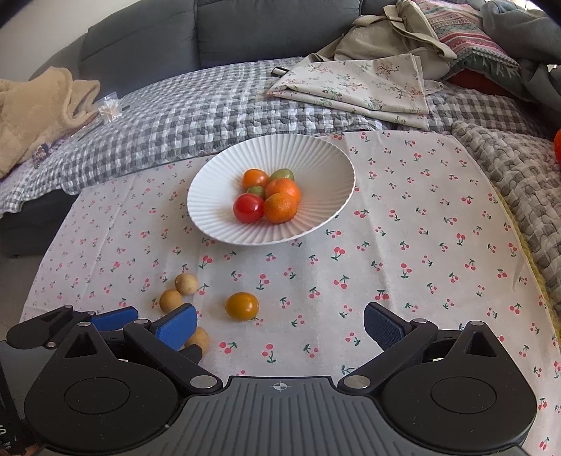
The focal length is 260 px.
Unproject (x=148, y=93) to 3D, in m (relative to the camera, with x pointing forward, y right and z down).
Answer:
(0.695, -0.449, -0.505)

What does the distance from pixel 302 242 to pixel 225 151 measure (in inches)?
7.67

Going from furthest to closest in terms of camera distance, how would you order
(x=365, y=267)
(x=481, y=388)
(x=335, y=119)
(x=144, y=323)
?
(x=335, y=119) → (x=365, y=267) → (x=144, y=323) → (x=481, y=388)

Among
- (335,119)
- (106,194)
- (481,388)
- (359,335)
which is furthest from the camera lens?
(106,194)

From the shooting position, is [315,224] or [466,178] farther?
[466,178]

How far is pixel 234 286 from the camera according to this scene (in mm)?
284

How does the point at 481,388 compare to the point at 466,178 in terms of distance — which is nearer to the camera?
the point at 481,388

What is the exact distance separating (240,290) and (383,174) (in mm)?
260

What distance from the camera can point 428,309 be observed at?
0.227 m

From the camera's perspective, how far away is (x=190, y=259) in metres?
0.314

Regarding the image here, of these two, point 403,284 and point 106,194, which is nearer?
point 403,284

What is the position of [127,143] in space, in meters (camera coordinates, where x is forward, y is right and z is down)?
(0.464, -0.330, -0.215)

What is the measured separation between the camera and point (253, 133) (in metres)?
0.430

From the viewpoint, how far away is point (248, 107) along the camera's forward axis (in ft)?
1.477

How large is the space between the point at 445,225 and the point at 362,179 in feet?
0.445

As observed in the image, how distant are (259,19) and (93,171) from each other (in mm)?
691

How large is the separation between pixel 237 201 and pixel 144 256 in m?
0.159

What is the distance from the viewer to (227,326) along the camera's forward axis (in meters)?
0.255

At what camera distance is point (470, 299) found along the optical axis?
0.219 meters

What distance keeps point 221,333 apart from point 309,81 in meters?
0.488

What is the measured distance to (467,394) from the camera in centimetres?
4.3

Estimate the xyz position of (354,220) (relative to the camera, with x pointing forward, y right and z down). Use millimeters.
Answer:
(314, 90, -28)

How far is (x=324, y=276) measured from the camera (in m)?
0.273
